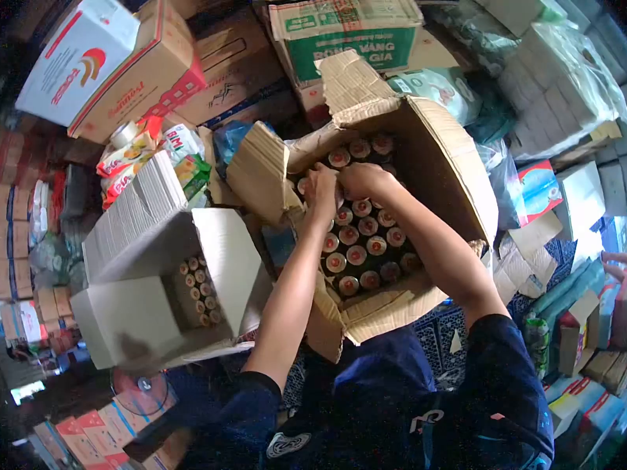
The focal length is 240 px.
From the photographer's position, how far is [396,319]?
39.8 cm

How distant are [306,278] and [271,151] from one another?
219mm

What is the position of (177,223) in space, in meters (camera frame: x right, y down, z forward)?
(-0.500, -0.044, 0.782)

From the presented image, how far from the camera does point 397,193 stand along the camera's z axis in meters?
0.34

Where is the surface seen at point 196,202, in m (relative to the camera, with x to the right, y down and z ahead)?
(-0.390, -0.109, 0.731)

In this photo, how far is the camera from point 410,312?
0.40m

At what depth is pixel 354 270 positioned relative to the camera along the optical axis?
1.852 feet

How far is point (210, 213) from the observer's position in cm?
42.4

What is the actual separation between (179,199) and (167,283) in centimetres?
52.2

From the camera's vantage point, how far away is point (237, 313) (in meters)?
0.40

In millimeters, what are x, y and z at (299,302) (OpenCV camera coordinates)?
(-20, 101, 351)

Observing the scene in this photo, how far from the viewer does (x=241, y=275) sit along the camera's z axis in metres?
0.43

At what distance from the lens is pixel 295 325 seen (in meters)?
0.34

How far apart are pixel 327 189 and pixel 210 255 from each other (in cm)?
23.9

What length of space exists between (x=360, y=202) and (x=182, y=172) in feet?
1.81

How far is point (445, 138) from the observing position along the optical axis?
0.36 meters
